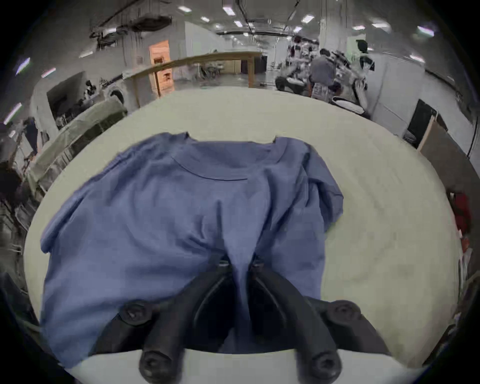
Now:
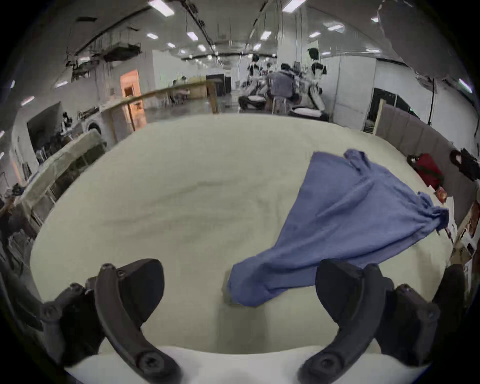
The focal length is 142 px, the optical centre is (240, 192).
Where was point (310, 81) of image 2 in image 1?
[357, 74]
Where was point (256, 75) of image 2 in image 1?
[297, 56]
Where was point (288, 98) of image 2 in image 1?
[329, 87]
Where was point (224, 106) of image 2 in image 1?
[258, 84]
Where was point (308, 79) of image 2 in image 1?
[356, 71]
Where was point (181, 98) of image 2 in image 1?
[213, 72]
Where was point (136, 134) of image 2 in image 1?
[159, 100]
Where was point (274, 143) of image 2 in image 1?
[349, 137]
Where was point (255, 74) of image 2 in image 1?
[296, 55]
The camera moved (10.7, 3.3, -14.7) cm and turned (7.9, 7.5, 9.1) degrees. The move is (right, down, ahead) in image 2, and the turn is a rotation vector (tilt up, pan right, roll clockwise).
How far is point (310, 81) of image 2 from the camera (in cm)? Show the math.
In image 1: (357, 74)
Lens distortion: too large to triangulate
Estimated depth ≈ 161.8 cm
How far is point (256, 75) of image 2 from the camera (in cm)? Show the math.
In image 1: (297, 56)
Lens distortion: too large to triangulate
Estimated depth ≈ 261.6 cm
